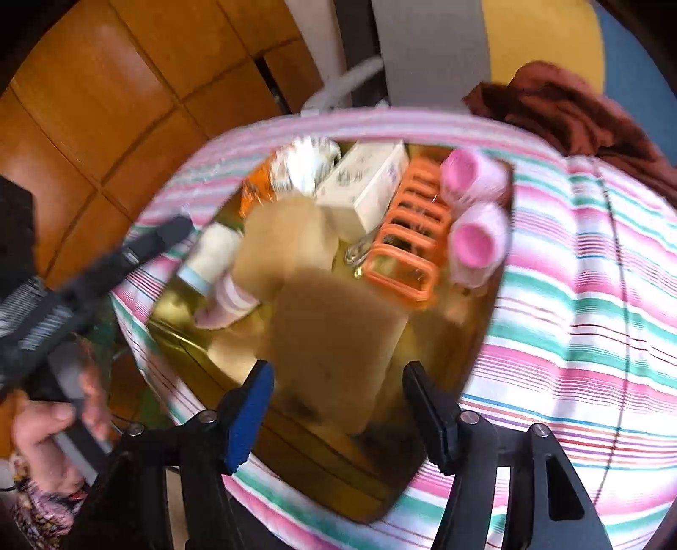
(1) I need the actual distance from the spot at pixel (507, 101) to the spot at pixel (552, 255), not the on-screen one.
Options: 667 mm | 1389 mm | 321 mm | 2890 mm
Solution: 321 mm
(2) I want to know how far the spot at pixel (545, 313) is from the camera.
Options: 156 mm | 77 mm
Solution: 156 mm
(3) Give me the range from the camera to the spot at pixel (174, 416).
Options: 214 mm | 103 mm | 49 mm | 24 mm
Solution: 214 mm
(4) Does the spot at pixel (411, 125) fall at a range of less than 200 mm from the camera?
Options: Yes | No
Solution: No
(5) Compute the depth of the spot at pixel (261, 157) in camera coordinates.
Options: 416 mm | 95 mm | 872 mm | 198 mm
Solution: 416 mm
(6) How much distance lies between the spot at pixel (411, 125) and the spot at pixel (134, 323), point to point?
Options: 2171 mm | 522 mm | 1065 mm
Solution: 522 mm
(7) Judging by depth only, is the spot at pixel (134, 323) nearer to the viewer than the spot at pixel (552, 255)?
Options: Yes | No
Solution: No
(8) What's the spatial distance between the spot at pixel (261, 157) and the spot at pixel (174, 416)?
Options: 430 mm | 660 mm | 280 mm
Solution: 430 mm
